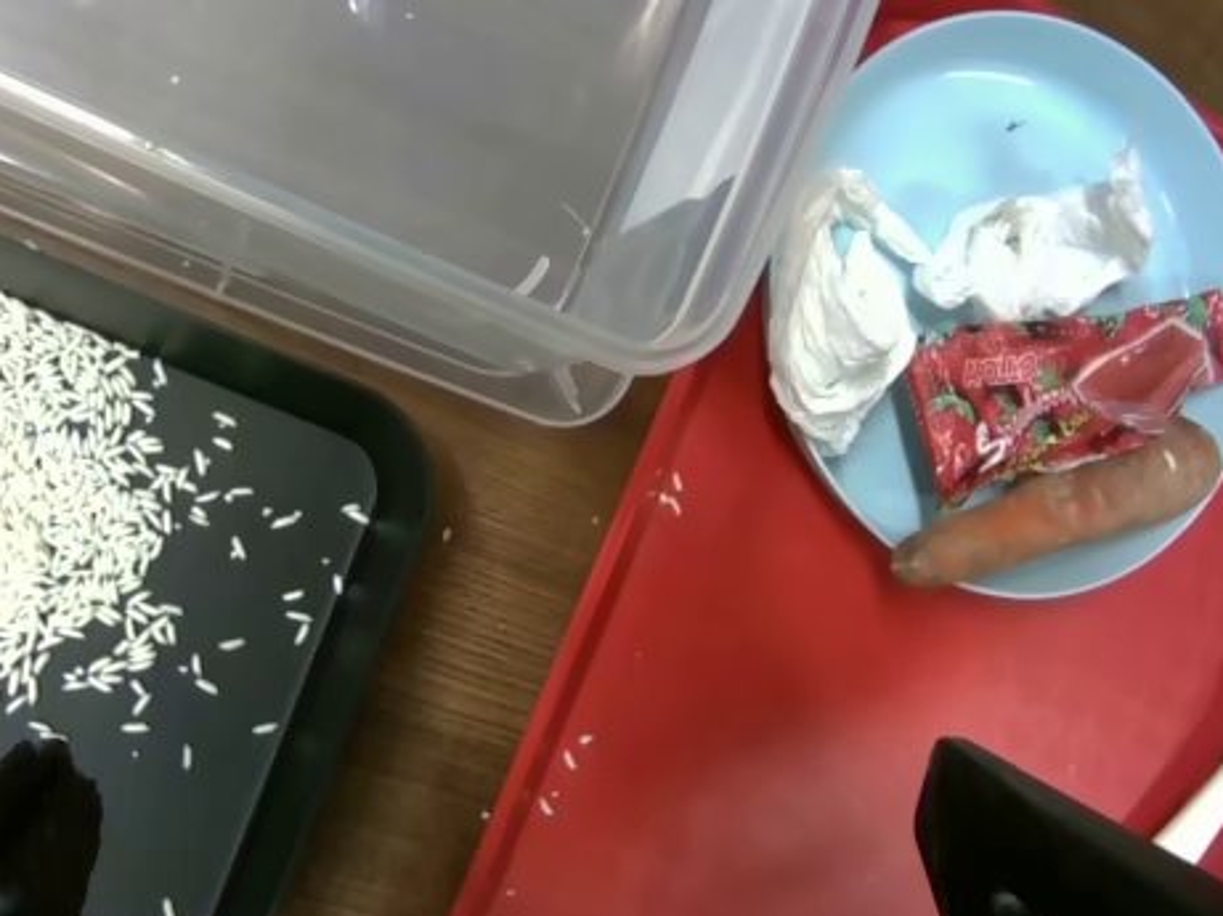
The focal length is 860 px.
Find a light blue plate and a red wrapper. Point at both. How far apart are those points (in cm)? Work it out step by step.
Light blue plate: at (969, 112), depth ≈ 28.4 cm
Red wrapper: at (1065, 386), depth ≈ 26.2 cm
Difference in the image plane ≈ 9.5 cm
Depth difference = 28.4 - 26.2 = 2.2 cm
Straight-line distance = √(difference in the image plane² + depth difference²) = √(9.5² + 2.2²) = 9.8 cm
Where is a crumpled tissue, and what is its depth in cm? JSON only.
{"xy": [839, 266], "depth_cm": 23.8}
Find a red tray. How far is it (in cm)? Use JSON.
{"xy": [773, 744], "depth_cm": 27.1}
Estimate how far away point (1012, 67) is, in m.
0.285
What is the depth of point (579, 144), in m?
0.256
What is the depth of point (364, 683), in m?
0.223
